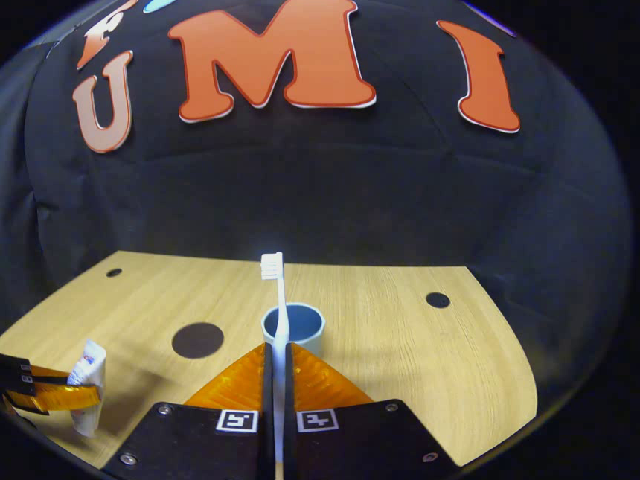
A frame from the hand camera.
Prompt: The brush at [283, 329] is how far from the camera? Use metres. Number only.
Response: 0.148

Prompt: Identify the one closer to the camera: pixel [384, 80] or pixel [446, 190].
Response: pixel [384, 80]

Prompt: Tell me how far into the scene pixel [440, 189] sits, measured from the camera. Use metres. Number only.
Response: 0.425

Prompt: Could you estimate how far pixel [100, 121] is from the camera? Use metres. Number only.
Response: 0.347

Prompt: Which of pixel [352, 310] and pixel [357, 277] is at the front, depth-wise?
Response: pixel [352, 310]

